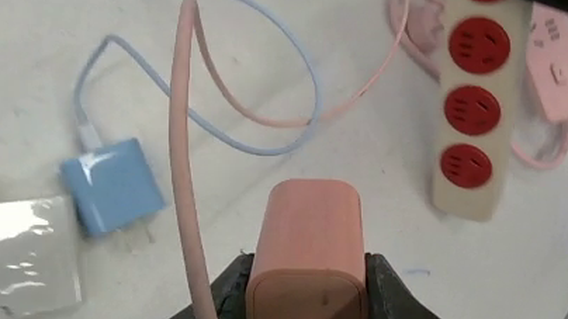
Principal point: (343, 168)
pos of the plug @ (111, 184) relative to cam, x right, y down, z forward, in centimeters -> [-12.2, 0.8, 28.7]
